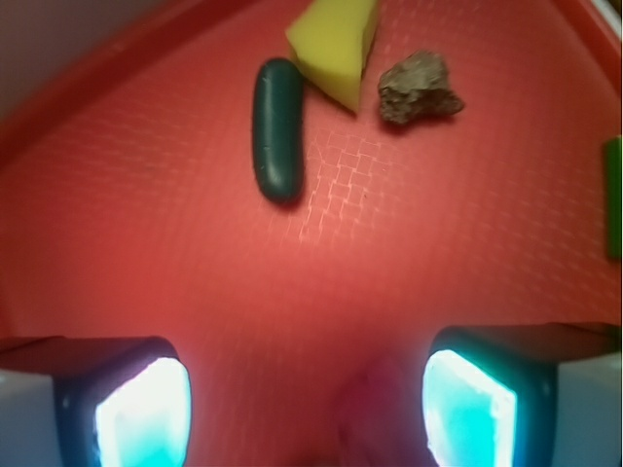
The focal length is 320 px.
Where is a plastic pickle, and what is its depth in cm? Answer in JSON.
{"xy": [278, 127], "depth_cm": 15.4}
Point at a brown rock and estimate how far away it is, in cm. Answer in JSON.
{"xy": [419, 88], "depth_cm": 13.7}
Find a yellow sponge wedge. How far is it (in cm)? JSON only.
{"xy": [338, 44], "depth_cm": 14.4}
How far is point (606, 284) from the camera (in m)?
0.148
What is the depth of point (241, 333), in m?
0.167
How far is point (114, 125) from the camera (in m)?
0.183
